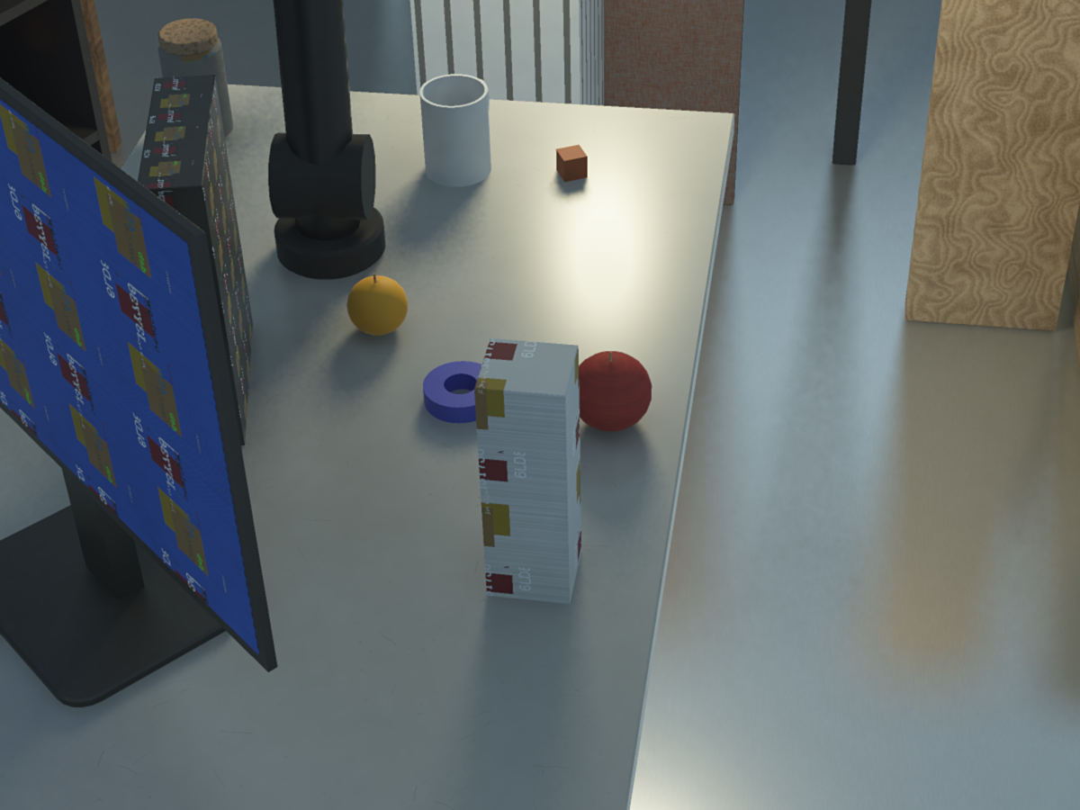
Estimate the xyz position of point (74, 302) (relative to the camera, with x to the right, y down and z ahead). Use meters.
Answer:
(-0.322, -0.071, 1.261)

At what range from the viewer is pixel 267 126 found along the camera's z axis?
85.08 inches

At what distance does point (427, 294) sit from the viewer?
6.174 feet

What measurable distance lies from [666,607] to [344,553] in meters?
1.32

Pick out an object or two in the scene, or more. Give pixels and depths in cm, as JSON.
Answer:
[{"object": "cube", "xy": [571, 163], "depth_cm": 203.5}]

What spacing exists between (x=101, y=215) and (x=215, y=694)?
46.6 centimetres

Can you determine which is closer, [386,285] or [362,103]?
[386,285]

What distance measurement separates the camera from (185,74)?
81.27 inches

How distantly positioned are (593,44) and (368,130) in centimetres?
133.4

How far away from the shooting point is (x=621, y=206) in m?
2.00

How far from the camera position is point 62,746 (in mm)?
1417

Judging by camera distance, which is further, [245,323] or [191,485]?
[245,323]

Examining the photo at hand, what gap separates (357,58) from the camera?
168.25 inches

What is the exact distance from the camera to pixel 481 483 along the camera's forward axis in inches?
57.33

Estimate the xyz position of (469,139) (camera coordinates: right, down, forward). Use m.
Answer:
(-0.078, -0.293, 2.010)

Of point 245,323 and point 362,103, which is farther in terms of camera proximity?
point 362,103

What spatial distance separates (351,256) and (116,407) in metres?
0.64

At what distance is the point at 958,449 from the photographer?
10.225 ft
